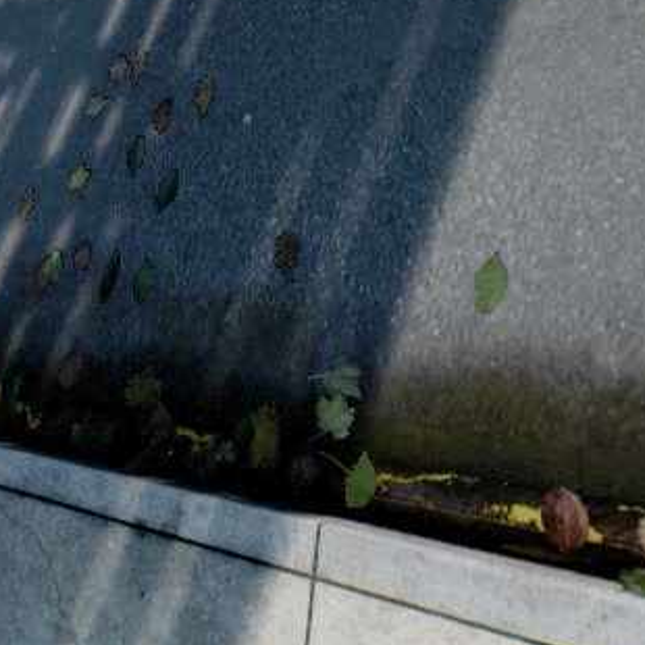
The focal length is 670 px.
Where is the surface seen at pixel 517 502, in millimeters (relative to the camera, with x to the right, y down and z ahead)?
(506, 452, 1919)

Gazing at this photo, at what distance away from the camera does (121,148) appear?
2.95 metres

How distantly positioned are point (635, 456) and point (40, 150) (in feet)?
9.56

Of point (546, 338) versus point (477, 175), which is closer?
point (546, 338)

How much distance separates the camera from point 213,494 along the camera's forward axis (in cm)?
222

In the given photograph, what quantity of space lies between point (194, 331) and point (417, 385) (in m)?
0.90

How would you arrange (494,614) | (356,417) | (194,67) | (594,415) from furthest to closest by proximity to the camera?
1. (194,67)
2. (356,417)
3. (594,415)
4. (494,614)

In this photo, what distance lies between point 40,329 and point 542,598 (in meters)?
2.26

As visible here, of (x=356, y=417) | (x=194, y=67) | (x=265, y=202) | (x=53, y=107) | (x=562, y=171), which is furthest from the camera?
(x=53, y=107)

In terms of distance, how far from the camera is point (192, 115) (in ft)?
9.08

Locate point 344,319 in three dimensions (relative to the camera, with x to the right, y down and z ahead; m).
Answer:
(0.07, -0.03, 2.25)

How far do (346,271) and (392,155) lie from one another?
435 mm

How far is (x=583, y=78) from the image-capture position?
200cm

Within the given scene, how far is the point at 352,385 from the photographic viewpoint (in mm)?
2195

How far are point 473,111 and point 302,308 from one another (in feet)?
2.88

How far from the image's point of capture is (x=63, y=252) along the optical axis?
300 cm

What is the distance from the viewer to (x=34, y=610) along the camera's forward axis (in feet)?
7.86

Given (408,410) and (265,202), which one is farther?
(265,202)

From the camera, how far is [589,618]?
1.62m

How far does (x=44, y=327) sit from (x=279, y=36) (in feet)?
5.42

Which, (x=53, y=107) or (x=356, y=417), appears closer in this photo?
(x=356, y=417)

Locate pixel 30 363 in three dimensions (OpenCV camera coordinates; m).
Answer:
(-1.30, 0.16, 2.95)

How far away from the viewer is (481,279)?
205 cm
